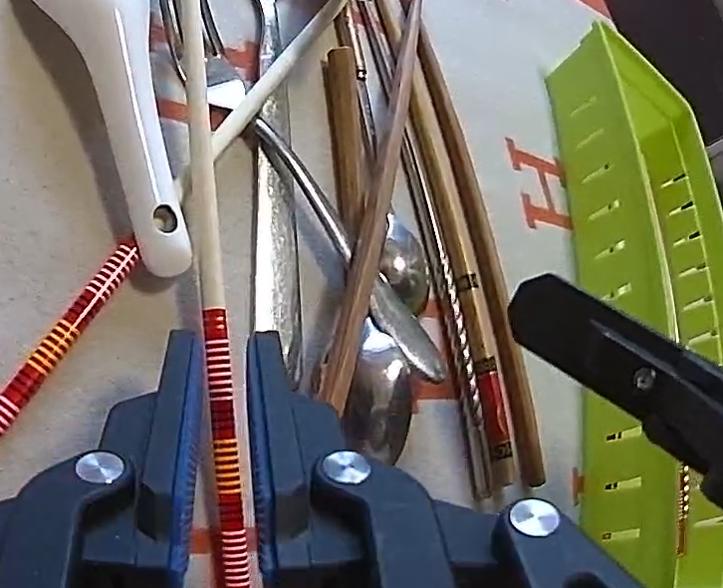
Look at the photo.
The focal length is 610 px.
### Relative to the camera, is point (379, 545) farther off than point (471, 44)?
No

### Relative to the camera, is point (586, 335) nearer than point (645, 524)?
Yes

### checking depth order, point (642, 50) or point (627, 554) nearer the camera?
Point (627, 554)

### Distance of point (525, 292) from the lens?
0.147 m

